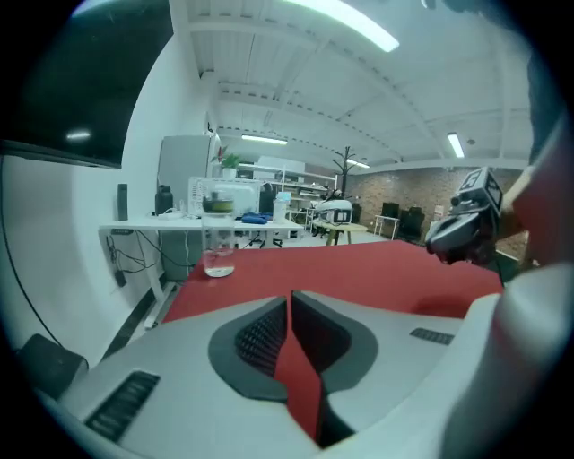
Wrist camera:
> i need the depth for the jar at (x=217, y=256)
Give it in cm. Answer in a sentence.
The jar at (x=217, y=256) sits 26.0 centimetres from the camera.
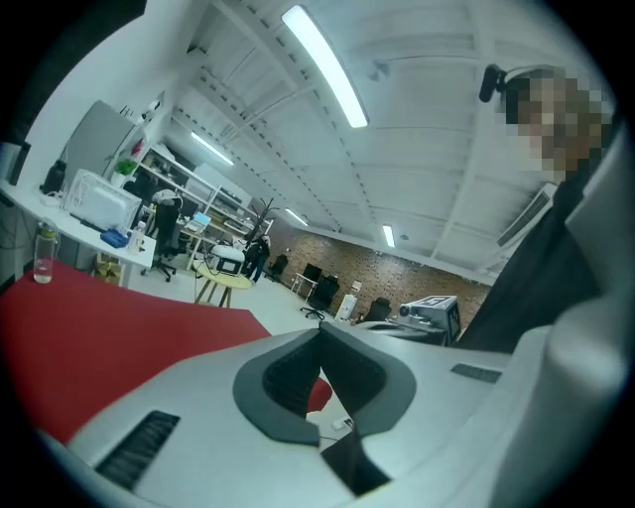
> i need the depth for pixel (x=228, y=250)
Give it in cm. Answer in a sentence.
Pixel (x=228, y=250) sits 132.8 centimetres from the camera.
